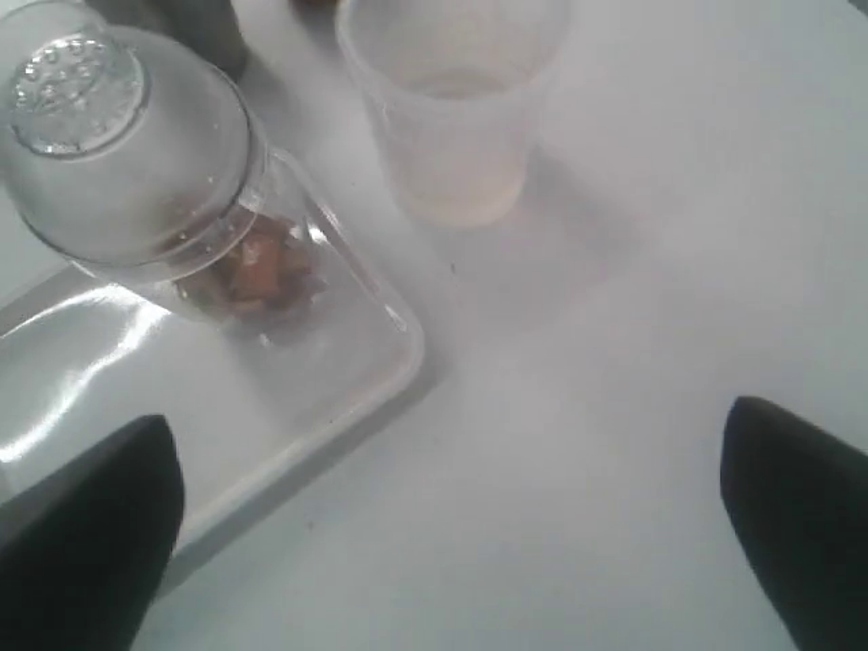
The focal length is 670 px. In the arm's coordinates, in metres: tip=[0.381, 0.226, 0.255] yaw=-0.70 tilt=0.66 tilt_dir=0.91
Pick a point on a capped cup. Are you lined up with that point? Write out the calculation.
Capped cup: at (149, 176)
Going straight down, the gripper lands at: (438, 496)
Offset right in the picture: about -0.096 m
Offset up in the picture: about 0.097 m
Picture right, in the arm's axes = (cos(yaw), sin(yaw)) = (cos(-0.70), sin(-0.70)) = (0.765, -0.644)
Picture up, in the arm's axes = (-sin(yaw), cos(yaw)) = (0.644, 0.765)
Move = offset right * picture right + offset up * picture up = -0.096 * (0.765, -0.644) + 0.097 * (0.644, 0.765) = (-0.011, 0.136) m
New position = tip + move = (0.381, 0.226) + (-0.011, 0.136) = (0.370, 0.362) m
Length of the move = sqrt((-0.011)^2 + 0.136^2) = 0.136 m
Lined up (within 0.02 m)? 0.136 >= 0.02, so no
